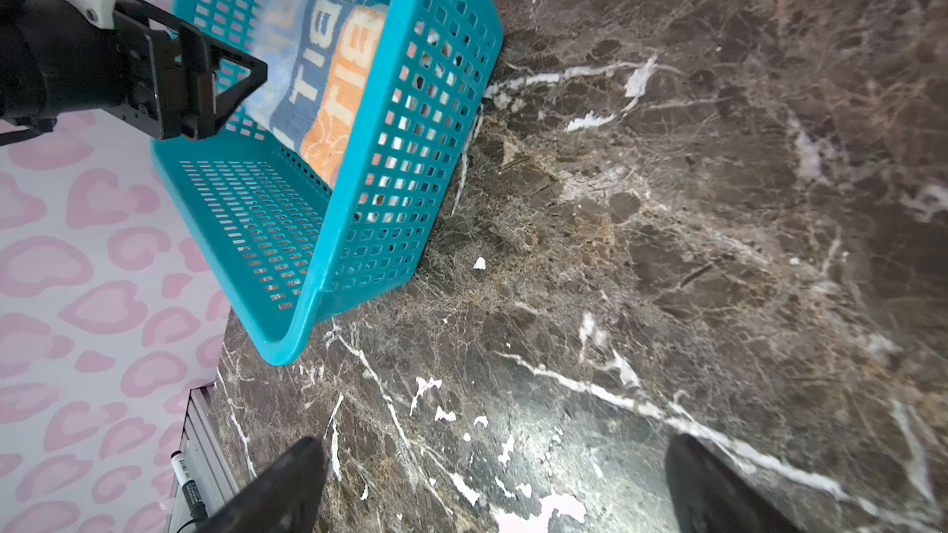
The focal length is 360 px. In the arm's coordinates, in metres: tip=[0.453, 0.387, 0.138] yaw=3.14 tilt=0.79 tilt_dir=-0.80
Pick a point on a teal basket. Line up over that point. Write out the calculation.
Teal basket: pixel (272, 237)
Going straight down, the gripper lands at: (621, 364)
Offset right in the image ≈ -0.259 m
Offset up in the image ≈ 0.077 m
Image right, in the arm's axes = (cos(yaw), sin(yaw)) = (cos(3.14), sin(3.14)) = (-1.000, 0.002)
Image up, in the arm's axes = (-sin(yaw), cos(yaw)) = (-0.002, -1.000)
Move = offset right · image right + offset up · image up = -0.259 · (-1.000, 0.002) + 0.077 · (-0.002, -1.000) = (0.259, -0.078) m
Goal = tip + move = (0.453, 0.387) + (0.259, -0.078) = (0.712, 0.309) m
Length of the move = √(0.259² + (-0.078)²) = 0.270 m
Lined up before moving (within 0.02 m)? 0.270 ≥ 0.02, so no
